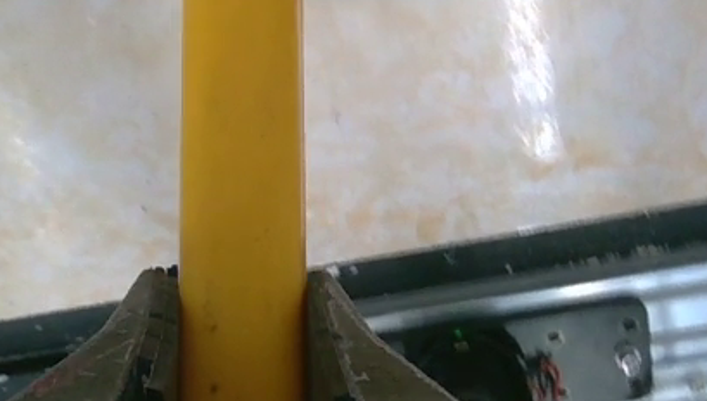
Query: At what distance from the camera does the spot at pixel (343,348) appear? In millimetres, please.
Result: 101mm or so.
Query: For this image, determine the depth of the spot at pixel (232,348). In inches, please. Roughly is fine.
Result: I'd estimate 5in.
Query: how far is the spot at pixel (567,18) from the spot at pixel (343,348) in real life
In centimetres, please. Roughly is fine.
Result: 30cm or so.
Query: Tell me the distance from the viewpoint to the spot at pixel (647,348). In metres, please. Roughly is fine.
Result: It's 0.44m away.
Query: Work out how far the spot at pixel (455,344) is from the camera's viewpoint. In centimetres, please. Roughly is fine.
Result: Looks like 41cm.
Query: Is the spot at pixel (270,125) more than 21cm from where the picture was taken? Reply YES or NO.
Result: NO
